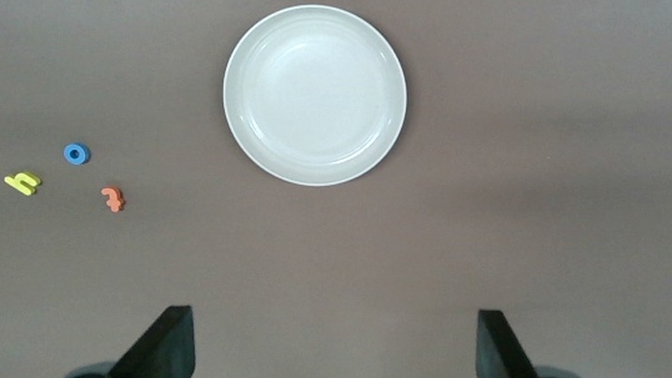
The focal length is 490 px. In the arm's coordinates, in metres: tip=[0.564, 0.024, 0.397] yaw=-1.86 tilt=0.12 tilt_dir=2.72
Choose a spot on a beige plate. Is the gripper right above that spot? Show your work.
Beige plate: at (315, 92)
Where the gripper would land: (363, 116)
Error right in the image ≈ -0.053 m
Error up in the image ≈ 0.028 m
Image right, in the arm's axes = (cos(yaw), sin(yaw)) = (cos(-1.86), sin(-1.86)) = (-0.285, -0.958)
Image up, in the arm's axes = (-sin(yaw), cos(yaw)) = (0.958, -0.285)
Move = error right · image right + error up · image up = -0.053 · (-0.285, -0.958) + 0.028 · (0.958, -0.285) = (0.042, 0.043) m
Goal = tip + move = (0.564, 0.024) + (0.042, 0.043) = (0.606, 0.067) m
Distance to move = √(0.042² + 0.043²) = 0.060 m
Lined up (within 0.02 m)? 0.060 ≥ 0.02, so no
